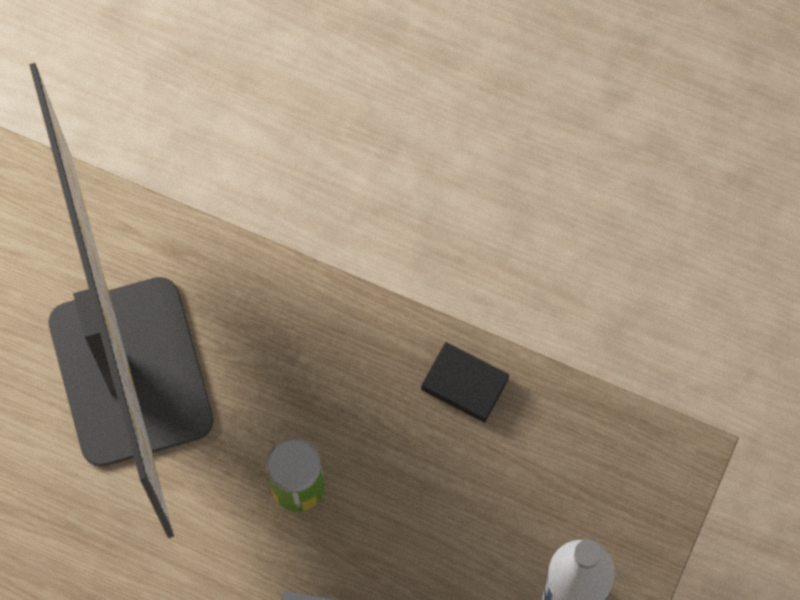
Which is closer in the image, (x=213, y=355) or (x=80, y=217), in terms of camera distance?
(x=80, y=217)

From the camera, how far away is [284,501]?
3.134 m

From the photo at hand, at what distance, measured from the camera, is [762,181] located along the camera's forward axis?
397.3 cm

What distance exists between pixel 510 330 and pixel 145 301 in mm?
818

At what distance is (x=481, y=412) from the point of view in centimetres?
319.0

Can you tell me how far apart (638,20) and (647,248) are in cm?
37.9

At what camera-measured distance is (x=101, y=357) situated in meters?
3.053

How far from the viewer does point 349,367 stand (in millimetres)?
3236

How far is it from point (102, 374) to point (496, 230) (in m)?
0.999

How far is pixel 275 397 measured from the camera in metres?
3.226

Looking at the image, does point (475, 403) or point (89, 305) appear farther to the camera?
point (475, 403)

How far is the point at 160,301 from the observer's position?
3.254 meters

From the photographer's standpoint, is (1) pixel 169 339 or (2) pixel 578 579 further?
(1) pixel 169 339

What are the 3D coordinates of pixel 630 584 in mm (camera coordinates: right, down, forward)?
(283, 349, 3151)

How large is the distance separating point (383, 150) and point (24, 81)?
57.7cm

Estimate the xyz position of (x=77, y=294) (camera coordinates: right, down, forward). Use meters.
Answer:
(-0.374, -0.006, 2.975)

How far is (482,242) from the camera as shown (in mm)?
3949
